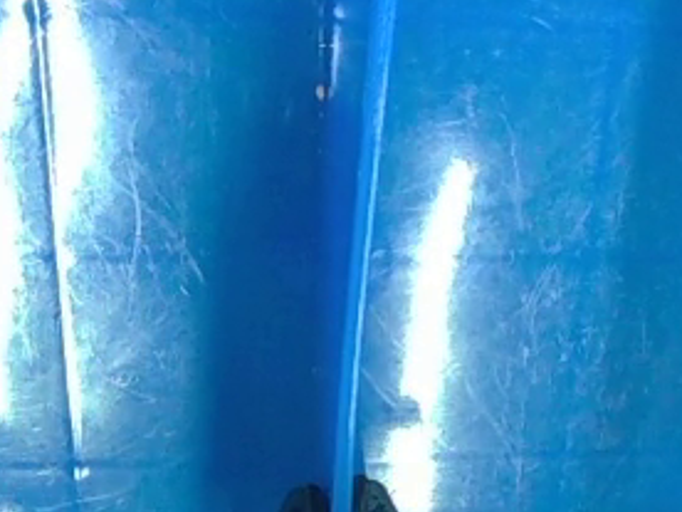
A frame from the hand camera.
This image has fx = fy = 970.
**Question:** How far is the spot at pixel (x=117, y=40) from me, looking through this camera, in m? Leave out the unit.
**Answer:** 0.14

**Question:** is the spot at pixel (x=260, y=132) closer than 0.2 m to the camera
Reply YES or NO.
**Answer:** YES

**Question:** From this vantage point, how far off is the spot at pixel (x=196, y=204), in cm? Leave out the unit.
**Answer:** 14

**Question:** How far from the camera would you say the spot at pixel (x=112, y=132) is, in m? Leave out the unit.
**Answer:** 0.14

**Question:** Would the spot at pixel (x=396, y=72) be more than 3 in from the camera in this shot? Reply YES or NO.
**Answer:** YES

